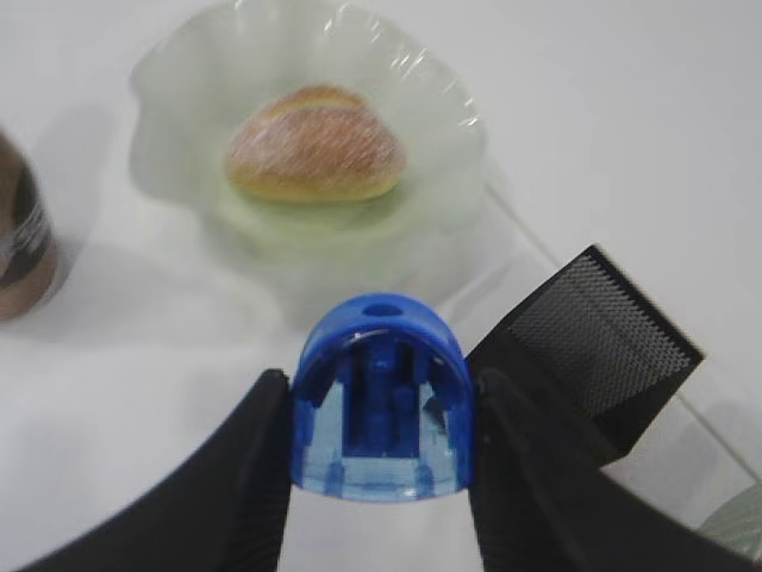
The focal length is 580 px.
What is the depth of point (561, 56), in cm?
50.2
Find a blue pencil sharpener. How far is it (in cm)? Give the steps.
Position in the image: (382, 381)
Endpoints: (382, 294), (382, 501)
Size in pixels = 501 - 294 = 207 px
Actual size ≈ 4.0 cm
Distance from the camera = focal length · actual size / size in pixels = 580 · 4.0 / 207 = 11.2 cm
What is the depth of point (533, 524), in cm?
7.4
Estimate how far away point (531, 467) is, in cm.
8.1
